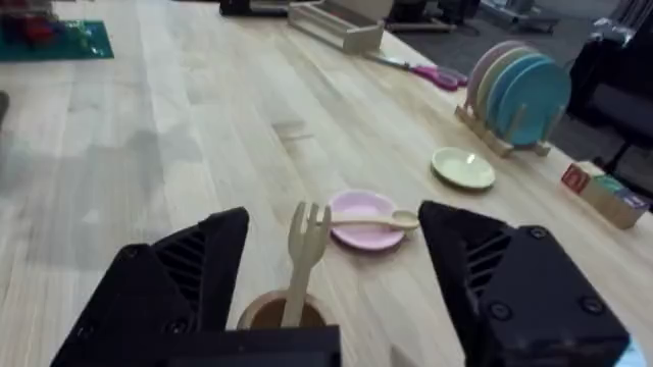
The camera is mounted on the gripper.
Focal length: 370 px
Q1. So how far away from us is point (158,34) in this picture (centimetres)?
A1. 67.4 centimetres.

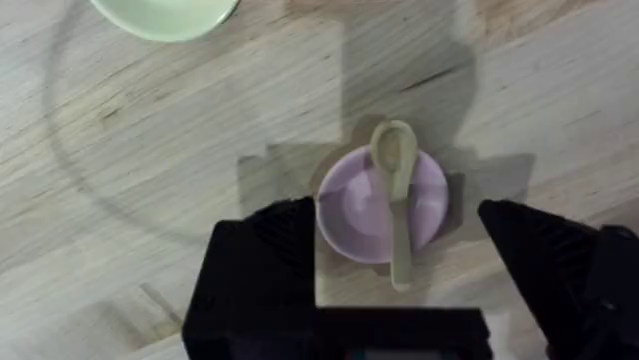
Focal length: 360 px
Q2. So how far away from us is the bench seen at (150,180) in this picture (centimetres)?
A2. 21.3 centimetres.

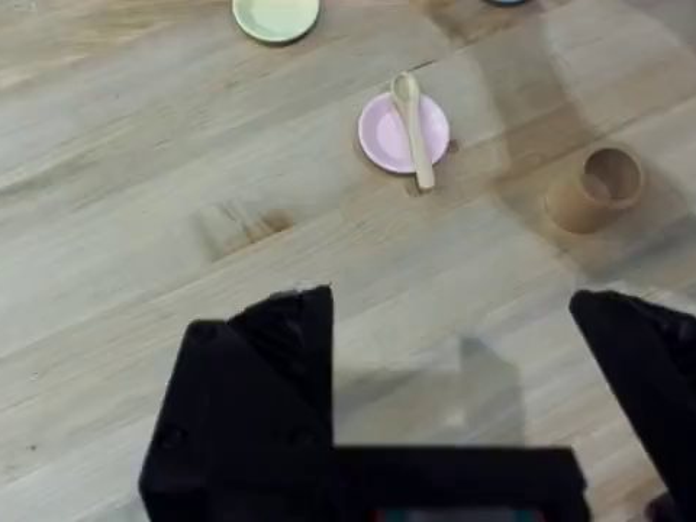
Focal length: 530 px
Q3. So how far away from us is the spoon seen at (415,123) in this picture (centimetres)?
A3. 46.4 centimetres.

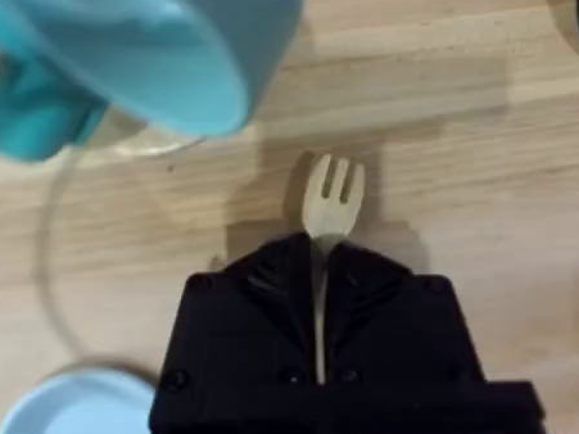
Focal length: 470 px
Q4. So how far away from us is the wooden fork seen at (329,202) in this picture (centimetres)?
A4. 20.1 centimetres.

